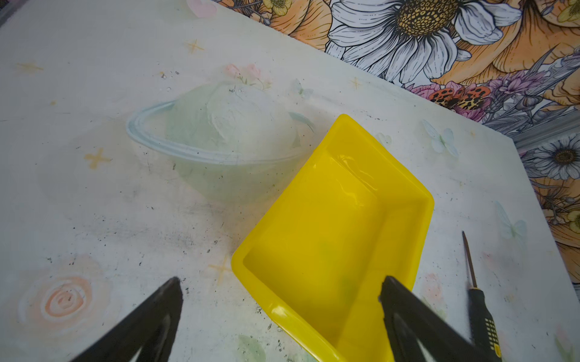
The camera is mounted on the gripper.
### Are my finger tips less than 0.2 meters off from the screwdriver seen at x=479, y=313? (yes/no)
No.

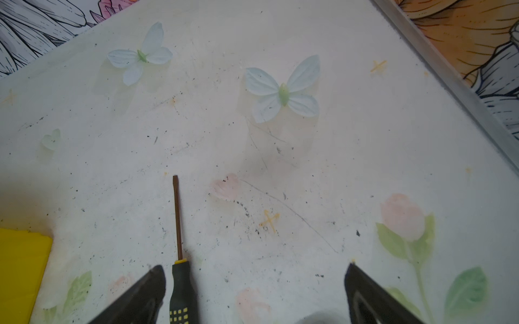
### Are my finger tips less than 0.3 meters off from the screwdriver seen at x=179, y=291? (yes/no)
Yes.

